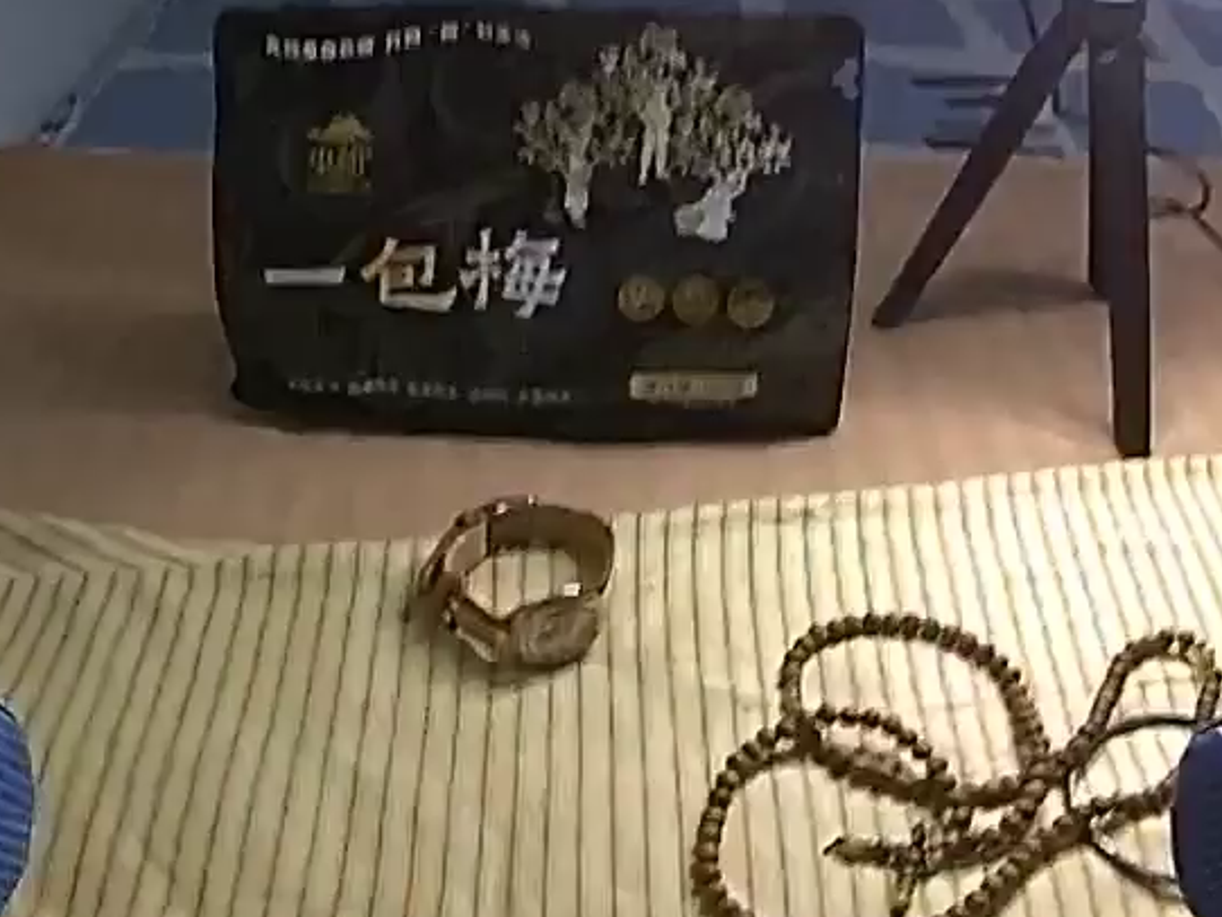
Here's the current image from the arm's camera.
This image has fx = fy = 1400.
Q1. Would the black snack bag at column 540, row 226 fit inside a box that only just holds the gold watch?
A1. no

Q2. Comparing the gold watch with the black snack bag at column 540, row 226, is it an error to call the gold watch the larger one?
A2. yes

